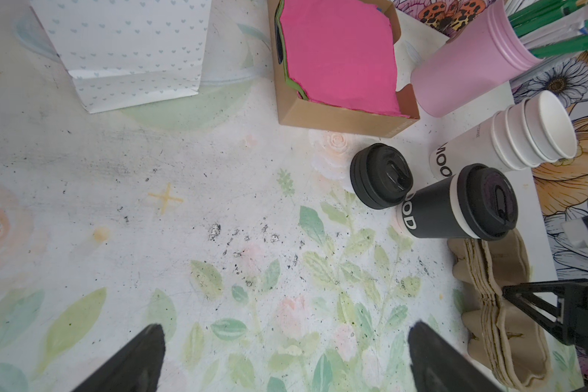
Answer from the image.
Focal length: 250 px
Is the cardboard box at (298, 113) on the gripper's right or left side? Right.
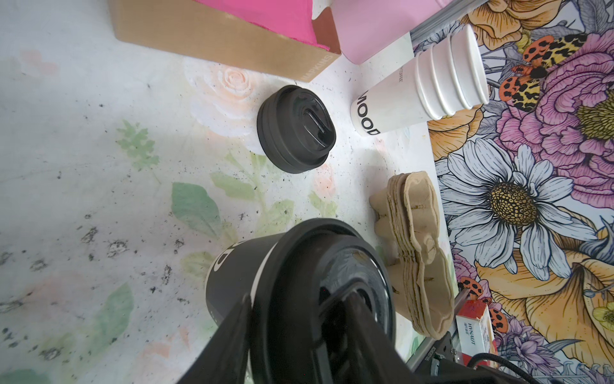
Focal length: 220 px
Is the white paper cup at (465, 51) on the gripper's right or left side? Right.
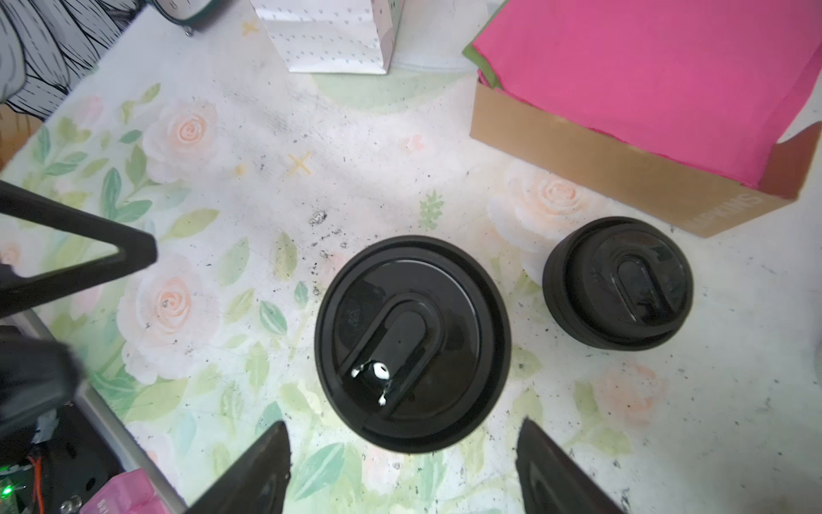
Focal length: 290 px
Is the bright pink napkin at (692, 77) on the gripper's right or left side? Right.
